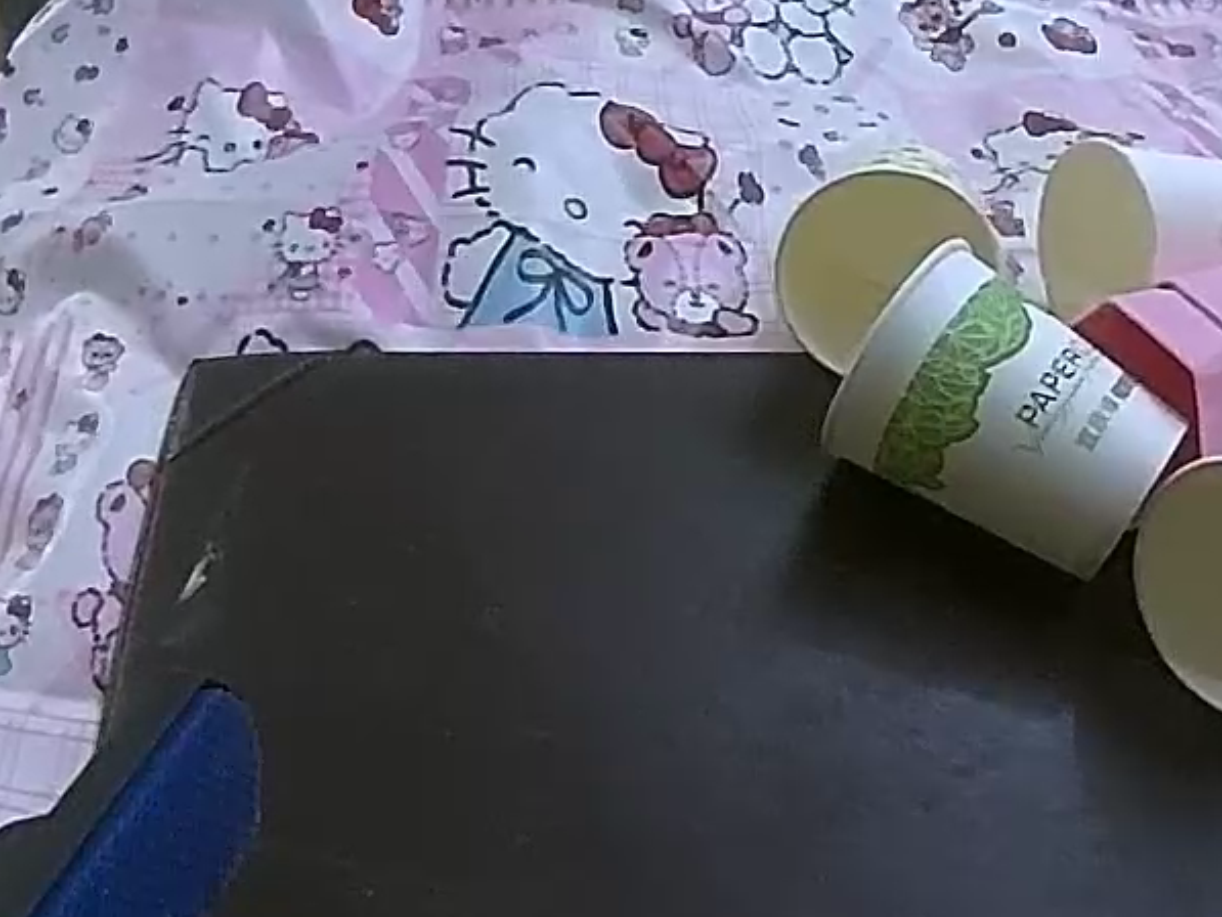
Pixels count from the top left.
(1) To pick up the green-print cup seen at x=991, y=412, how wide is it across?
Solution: The green-print cup seen at x=991, y=412 has a width of 0.058 m.
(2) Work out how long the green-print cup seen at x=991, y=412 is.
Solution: At its longest, the green-print cup seen at x=991, y=412 measures roughly 0.084 m.
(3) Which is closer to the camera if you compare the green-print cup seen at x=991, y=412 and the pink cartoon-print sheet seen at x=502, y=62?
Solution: Out of the green-print cup seen at x=991, y=412 and the pink cartoon-print sheet, closest to the camera is the green-print cup.
